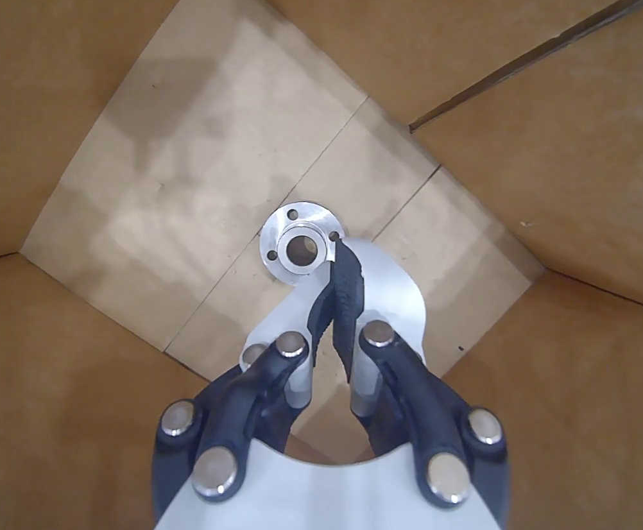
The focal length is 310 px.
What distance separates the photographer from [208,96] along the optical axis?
179 millimetres

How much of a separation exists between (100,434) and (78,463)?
0.02 m

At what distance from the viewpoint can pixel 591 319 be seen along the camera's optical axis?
15.7cm

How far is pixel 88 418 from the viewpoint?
0.15 m

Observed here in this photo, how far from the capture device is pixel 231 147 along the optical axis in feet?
0.61

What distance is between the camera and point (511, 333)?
0.20 m

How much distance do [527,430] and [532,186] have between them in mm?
124

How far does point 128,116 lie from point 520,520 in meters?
0.29

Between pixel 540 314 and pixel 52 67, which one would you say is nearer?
pixel 52 67

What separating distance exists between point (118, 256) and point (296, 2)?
17.9 centimetres

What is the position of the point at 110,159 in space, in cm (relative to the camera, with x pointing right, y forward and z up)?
(-12.7, 18.7, 6.3)

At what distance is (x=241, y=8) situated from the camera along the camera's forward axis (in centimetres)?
16.6

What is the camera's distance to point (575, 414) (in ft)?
0.44

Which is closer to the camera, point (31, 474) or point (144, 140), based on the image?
point (31, 474)

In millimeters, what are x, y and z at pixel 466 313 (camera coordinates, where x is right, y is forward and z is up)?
(104, 217, -36)

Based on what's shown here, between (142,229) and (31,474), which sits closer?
(31,474)

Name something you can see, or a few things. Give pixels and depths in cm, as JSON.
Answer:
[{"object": "box", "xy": [100, 63], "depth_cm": 15.3}, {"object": "round metal flange", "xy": [297, 246], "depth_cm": 19.4}]

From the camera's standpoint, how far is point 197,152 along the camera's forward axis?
18.7cm
